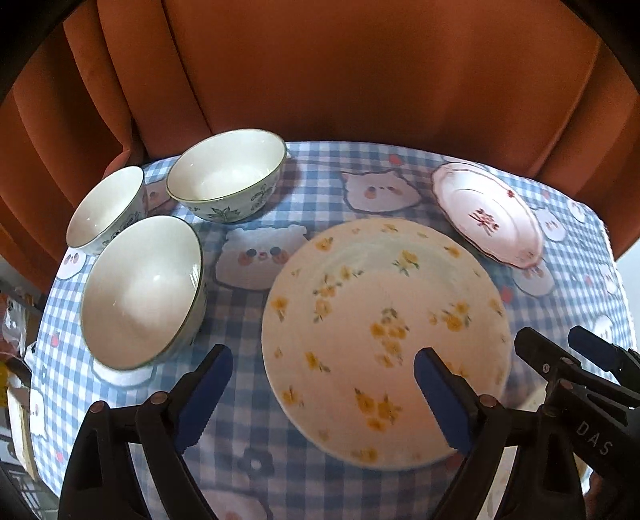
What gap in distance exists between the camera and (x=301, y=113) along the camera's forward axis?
0.293 metres

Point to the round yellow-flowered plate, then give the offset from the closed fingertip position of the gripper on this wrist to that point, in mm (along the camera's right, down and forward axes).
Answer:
(383,336), offset (50, 11, 62)

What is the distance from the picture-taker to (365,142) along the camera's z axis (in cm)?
33.8

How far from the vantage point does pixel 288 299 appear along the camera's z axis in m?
0.178

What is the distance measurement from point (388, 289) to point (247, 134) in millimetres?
224

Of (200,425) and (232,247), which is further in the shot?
(232,247)

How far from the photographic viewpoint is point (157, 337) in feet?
0.565

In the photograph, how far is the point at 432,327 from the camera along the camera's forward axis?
196 millimetres

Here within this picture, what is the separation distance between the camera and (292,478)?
142mm

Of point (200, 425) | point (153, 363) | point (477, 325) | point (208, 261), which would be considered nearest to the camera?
point (200, 425)

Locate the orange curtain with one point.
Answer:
(360, 68)

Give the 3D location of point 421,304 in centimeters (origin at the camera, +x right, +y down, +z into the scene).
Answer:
(8.7, 2.2, 20.5)

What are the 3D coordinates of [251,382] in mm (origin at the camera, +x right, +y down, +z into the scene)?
(-56, 81, 179)

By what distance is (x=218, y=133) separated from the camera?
1.017 feet

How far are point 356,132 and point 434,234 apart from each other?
219mm

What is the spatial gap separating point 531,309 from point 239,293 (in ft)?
1.062

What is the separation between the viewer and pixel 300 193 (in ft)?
0.917

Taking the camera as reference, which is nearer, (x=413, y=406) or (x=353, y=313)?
(x=413, y=406)

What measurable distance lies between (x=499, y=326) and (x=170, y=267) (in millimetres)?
286

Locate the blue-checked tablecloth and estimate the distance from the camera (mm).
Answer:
[248,419], 164 mm
